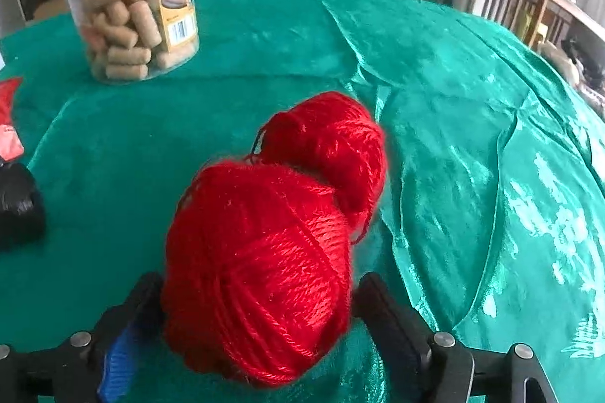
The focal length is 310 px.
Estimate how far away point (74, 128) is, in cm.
18.2
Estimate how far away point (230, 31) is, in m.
0.27
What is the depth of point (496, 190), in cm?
14.2
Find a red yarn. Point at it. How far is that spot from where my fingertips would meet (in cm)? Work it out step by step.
Where the fingertips would meet: at (261, 281), depth ≈ 12.9 cm
Red yarn: at (263, 265), depth ≈ 7.6 cm
Ahead = object depth - fingertip depth = 7.6 - 12.9 = -5.3 cm
Right of the fingertips ≈ 0.0 cm
Down from the fingertips ≈ -1.9 cm
Straight-line distance = √(ahead² + right² + down²) = √((-5.3)² + 0.0² + (-1.9)²) = 5.6 cm
